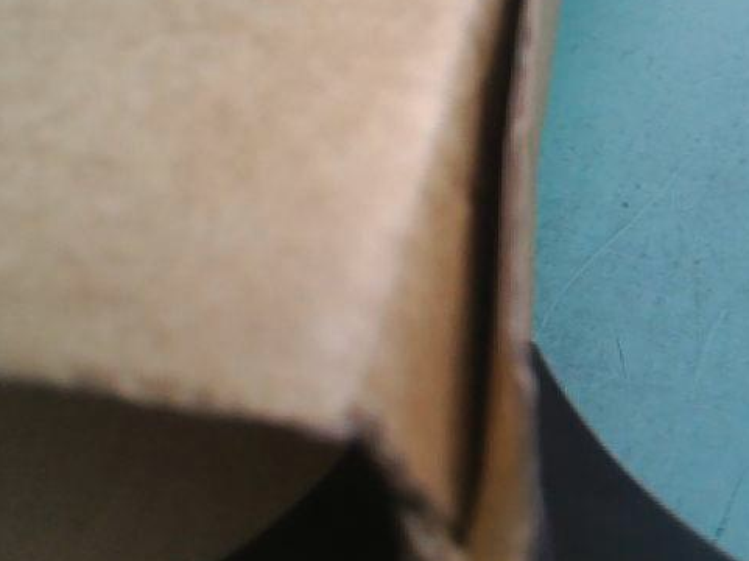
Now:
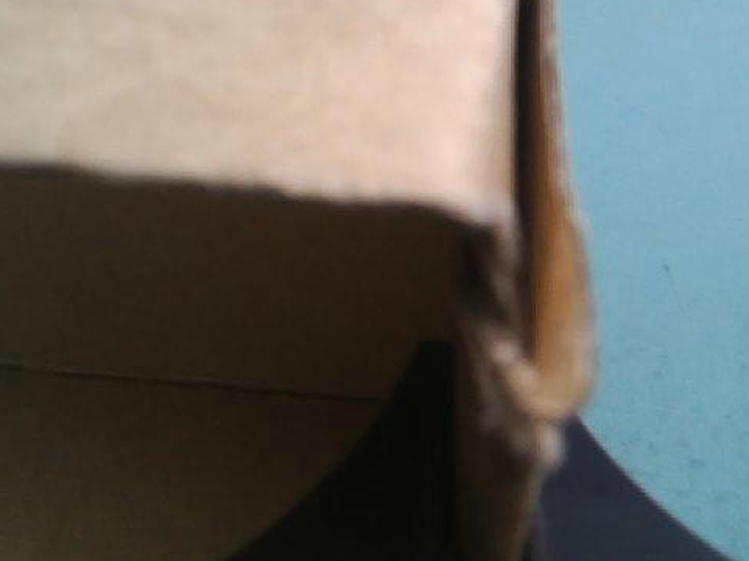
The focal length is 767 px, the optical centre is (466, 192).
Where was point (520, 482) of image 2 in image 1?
on the gripper
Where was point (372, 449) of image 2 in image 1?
on the gripper
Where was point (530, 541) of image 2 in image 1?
on the gripper
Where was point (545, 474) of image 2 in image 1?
on the gripper
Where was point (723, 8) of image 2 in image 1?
out of view
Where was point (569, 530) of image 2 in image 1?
on the gripper
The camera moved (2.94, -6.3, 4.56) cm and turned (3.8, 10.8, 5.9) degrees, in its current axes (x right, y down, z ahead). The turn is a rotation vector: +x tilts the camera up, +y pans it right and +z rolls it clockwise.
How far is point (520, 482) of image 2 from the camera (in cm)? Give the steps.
Match in image 1: it moves with the camera, so can't triangulate
Estimated depth ≈ 8.0 cm
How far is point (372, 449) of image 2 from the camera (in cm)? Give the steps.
Match in image 1: it moves with the camera, so can't triangulate
Estimated depth ≈ 8.6 cm
